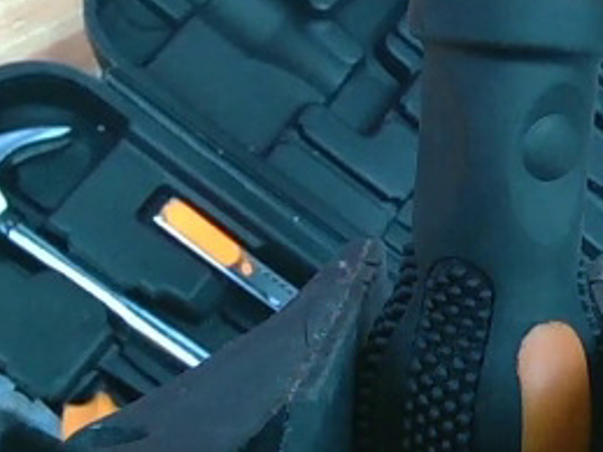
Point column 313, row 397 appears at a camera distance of 89 mm.
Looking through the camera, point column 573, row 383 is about 99 mm away.
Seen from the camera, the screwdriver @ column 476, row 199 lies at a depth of 96 mm.
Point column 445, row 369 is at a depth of 98 mm.
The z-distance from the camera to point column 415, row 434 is 99 mm.
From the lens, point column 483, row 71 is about 93 mm away.
